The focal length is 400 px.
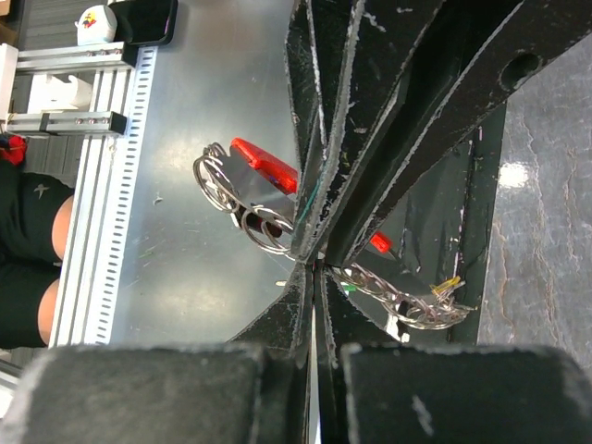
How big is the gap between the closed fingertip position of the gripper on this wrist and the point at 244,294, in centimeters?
38.2

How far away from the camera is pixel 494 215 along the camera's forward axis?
15.85 inches

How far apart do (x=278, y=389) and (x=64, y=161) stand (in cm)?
221.9

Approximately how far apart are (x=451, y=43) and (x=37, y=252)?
2.815 feet

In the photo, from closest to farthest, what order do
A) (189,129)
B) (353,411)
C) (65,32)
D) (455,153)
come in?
1. (353,411)
2. (455,153)
3. (189,129)
4. (65,32)

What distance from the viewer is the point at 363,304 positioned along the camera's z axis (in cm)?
44.5

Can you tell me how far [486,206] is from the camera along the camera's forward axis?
411 millimetres

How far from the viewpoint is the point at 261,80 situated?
1.763 feet

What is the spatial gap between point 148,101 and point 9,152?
6.096ft

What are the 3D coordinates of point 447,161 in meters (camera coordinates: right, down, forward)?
(0.165, -0.066, 0.424)

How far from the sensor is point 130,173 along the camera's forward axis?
0.62 m

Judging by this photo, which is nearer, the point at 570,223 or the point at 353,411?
the point at 353,411

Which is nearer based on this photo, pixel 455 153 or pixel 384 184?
pixel 384 184

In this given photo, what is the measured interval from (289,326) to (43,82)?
0.81 m

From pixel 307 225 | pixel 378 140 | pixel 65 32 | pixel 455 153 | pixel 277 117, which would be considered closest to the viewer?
pixel 378 140

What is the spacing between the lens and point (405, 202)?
44.0 centimetres

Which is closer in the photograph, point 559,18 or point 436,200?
point 559,18

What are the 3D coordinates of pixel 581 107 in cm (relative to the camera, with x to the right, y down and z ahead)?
(28.5, -11.4, 37.8)

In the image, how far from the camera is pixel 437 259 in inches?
16.55

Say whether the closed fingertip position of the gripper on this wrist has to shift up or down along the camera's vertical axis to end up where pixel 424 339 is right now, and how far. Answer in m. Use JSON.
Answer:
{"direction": "down", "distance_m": 0.108}

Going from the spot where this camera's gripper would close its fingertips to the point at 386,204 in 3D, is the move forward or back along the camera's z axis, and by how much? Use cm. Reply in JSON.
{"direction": "back", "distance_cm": 3.8}

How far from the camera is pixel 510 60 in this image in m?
0.08

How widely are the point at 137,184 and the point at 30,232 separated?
0.30 m

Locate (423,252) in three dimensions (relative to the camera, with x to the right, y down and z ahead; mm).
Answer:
(139, 34, 426)

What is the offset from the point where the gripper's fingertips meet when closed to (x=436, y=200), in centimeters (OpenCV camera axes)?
(14.6, -4.2, 27.7)

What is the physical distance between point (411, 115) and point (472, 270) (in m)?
0.36

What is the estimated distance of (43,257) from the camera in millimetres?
775
